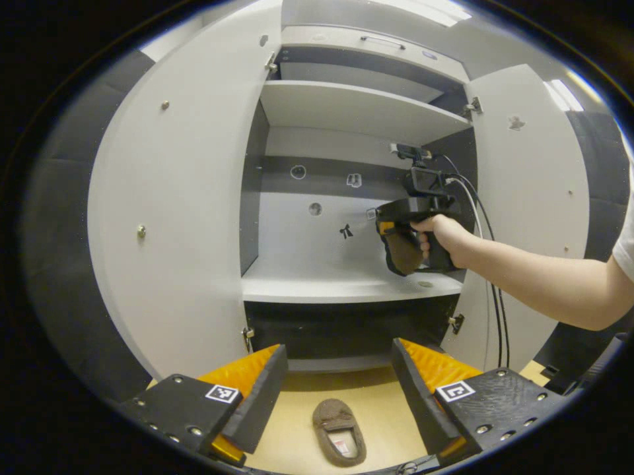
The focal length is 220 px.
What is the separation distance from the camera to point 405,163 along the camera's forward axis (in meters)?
0.562

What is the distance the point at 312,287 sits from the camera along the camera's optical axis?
0.385 m

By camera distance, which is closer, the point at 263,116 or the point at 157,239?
the point at 157,239

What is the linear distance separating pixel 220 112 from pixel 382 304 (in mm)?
667

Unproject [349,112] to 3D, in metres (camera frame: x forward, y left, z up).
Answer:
(0.421, -0.072, 0.343)

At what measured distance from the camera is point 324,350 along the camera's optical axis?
0.423 meters

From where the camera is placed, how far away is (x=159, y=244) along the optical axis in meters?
0.121

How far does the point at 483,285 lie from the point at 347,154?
1.658ft

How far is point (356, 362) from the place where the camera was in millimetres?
379

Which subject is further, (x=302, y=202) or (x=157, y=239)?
(x=302, y=202)

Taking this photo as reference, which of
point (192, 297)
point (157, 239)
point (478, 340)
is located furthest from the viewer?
point (478, 340)

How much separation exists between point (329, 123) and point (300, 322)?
0.620m

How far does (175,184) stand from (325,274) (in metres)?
0.384

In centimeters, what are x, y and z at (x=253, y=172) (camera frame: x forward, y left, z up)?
(43.5, 14.4, 16.4)

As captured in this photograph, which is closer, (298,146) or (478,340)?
(478,340)

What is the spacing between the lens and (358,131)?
1.726 ft

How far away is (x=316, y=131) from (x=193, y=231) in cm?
49.1

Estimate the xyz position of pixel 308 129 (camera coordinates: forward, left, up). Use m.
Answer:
(0.519, 0.030, 0.342)

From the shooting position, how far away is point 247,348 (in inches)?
12.82

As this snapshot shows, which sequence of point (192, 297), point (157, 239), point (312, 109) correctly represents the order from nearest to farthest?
point (157, 239) < point (192, 297) < point (312, 109)

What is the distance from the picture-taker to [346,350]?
423mm

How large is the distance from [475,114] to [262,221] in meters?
0.640

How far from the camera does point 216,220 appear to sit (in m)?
0.227
